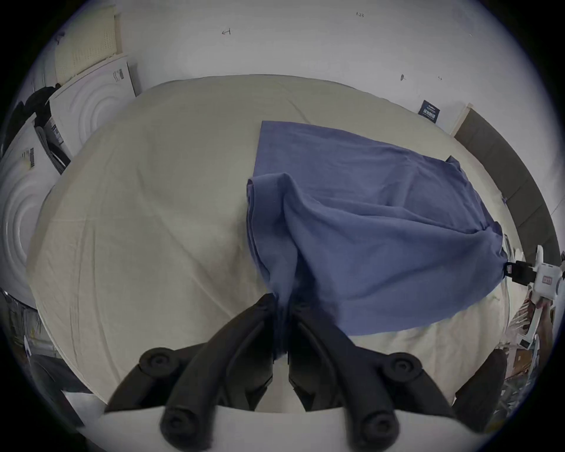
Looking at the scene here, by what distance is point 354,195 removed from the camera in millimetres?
198

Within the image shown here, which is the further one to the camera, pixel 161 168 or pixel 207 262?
pixel 161 168

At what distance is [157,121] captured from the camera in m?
0.273

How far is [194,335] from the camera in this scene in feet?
0.357

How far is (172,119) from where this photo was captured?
27.3 cm

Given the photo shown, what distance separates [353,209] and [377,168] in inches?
4.16

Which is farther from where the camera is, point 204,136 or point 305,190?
point 204,136

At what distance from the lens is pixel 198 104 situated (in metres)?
0.319

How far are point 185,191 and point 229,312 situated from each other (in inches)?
5.71

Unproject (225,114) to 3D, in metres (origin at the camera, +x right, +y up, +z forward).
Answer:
(-0.117, 0.228, 0.279)

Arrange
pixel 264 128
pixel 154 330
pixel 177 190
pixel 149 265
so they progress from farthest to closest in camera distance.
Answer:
pixel 264 128 > pixel 177 190 > pixel 149 265 > pixel 154 330

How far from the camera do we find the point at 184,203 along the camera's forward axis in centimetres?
16.8

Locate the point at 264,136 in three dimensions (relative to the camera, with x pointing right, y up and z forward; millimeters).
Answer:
(-29, 142, 237)

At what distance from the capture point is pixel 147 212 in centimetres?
15.8

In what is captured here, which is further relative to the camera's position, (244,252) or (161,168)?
(161,168)

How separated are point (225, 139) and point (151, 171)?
0.412 ft

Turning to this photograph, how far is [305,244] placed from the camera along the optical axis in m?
0.153

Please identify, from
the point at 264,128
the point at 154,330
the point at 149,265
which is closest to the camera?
the point at 154,330

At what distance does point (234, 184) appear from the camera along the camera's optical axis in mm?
186

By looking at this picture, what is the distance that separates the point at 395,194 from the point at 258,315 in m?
0.233

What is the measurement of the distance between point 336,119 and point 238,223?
1.059 ft

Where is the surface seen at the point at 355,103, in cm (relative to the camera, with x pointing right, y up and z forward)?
(24.6, 41.4, 42.7)

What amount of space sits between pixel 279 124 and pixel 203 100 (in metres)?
0.274
